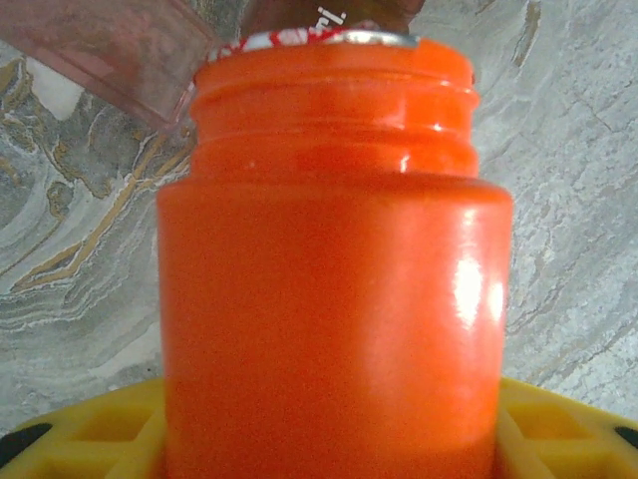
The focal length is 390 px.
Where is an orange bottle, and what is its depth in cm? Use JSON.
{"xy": [335, 235], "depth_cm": 4.9}
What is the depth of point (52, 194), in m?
0.11
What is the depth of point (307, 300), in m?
0.05
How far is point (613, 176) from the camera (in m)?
0.14
